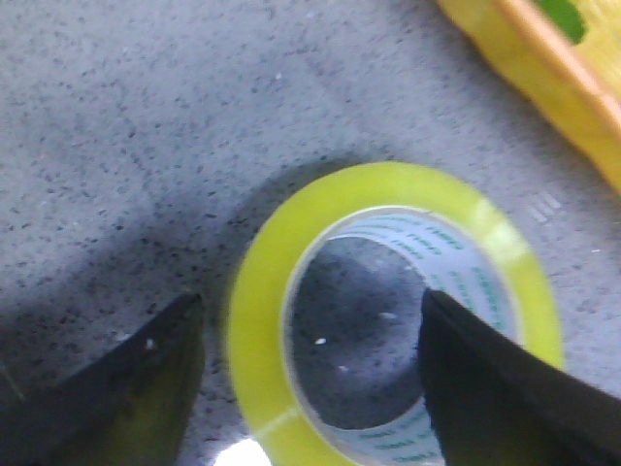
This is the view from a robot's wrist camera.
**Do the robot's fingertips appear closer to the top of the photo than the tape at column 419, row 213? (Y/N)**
N.

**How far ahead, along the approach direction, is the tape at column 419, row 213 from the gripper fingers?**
5.0 cm.

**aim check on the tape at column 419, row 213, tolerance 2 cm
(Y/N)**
N.

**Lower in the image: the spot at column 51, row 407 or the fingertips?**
The spot at column 51, row 407.

